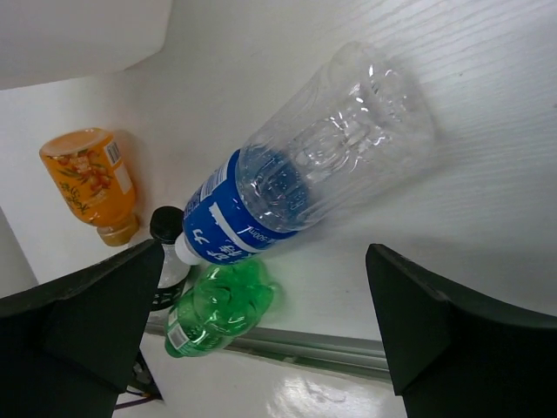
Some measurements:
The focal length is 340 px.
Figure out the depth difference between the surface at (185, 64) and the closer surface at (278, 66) 4.7 cm.
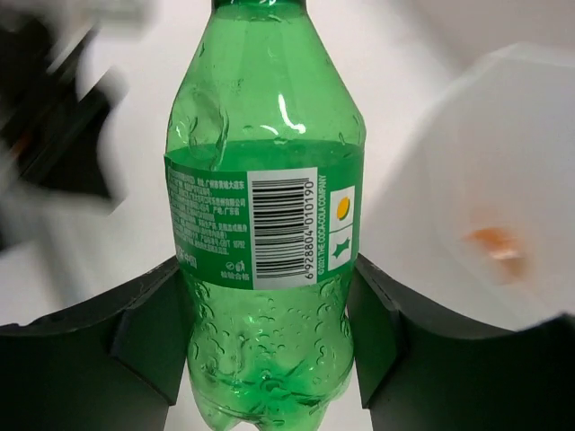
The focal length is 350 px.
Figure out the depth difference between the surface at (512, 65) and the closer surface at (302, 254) 42.8 cm.
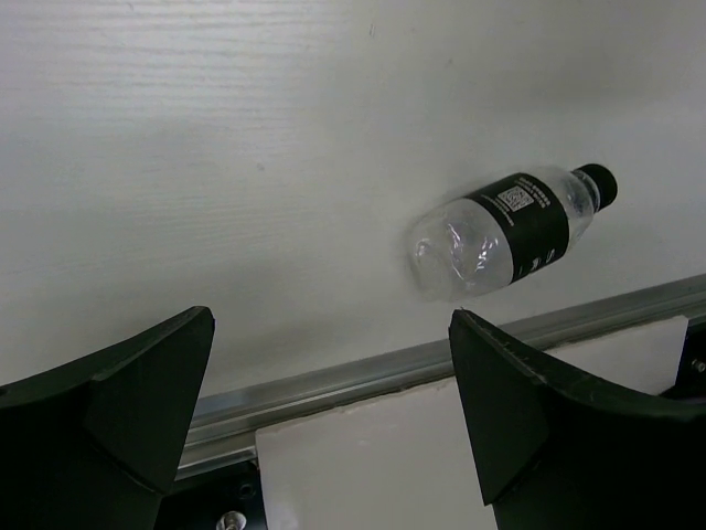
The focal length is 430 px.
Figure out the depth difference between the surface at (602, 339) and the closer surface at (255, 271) 12.1 cm.
